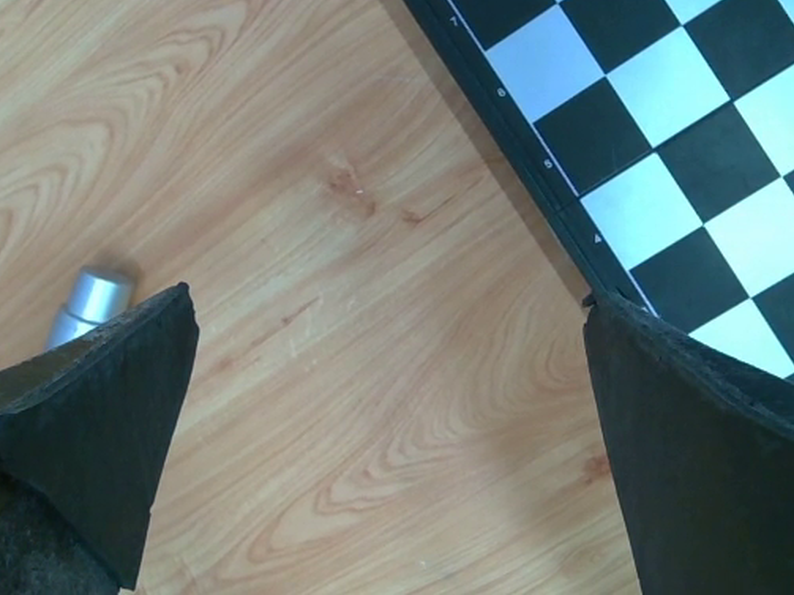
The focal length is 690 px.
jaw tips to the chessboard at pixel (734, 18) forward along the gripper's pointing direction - 153 mm.
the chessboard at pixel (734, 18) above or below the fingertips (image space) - Above.
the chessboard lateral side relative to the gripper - Right.
